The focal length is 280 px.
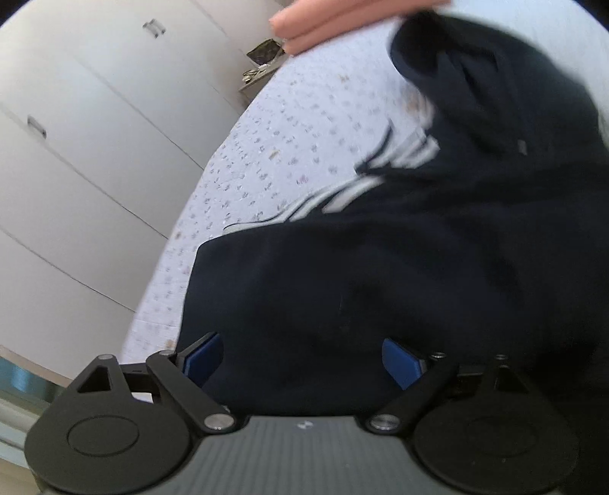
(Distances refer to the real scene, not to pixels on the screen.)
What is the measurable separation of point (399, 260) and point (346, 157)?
18.9cm

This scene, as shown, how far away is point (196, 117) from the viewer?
1215 millimetres

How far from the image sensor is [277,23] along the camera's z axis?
0.691m

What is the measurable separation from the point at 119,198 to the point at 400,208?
3.574 ft

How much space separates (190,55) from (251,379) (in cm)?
162.6

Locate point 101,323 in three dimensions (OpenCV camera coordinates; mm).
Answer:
(-755, 203, 878)

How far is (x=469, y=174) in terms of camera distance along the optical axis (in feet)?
0.671

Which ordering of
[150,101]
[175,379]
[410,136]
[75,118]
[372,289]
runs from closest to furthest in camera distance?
[175,379] < [372,289] < [410,136] < [75,118] < [150,101]

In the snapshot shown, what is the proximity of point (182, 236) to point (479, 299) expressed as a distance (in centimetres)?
46.3

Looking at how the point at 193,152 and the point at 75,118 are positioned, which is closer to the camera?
the point at 75,118

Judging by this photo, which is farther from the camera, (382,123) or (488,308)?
(382,123)

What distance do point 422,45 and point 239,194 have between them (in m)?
0.368

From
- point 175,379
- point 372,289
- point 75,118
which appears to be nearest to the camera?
point 175,379

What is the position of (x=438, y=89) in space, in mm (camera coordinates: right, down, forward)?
(157, -207, 257)

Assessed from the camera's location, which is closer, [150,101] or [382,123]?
[382,123]

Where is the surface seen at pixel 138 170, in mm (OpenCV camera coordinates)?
(-673, -405, 1002)

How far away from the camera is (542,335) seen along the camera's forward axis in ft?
0.389

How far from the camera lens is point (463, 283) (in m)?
0.165

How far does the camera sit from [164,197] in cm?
111.0

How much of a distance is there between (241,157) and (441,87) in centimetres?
37.2

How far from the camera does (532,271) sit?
0.139m

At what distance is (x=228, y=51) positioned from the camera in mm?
1329

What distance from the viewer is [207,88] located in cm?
124.9
